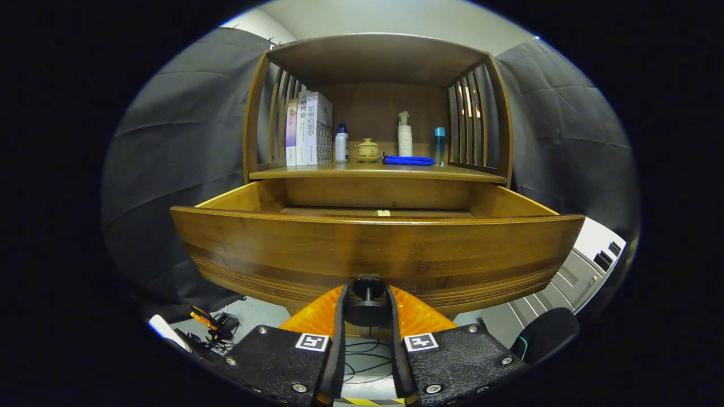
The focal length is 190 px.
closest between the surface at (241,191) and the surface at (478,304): The surface at (478,304)
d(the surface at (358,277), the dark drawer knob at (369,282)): 10 mm
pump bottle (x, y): (404,135)
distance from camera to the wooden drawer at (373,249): 138 mm
